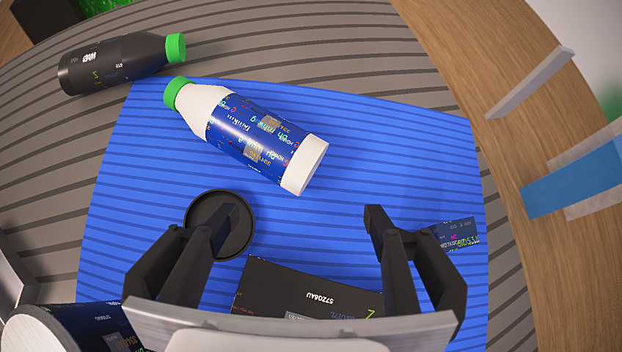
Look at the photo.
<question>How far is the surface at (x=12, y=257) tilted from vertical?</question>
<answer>0°</answer>
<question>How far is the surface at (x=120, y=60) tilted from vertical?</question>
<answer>39°</answer>
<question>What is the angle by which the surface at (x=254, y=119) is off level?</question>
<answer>4°</answer>
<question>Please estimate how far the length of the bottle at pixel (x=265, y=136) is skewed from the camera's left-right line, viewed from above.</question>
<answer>29°</answer>
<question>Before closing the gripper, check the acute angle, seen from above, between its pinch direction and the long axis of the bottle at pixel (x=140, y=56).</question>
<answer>10°</answer>
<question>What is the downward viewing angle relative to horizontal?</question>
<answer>68°</answer>
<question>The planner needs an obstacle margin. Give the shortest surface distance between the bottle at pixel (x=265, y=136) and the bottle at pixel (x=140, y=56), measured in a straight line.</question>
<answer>30 mm</answer>
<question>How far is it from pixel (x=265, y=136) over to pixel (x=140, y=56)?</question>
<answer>153 mm</answer>
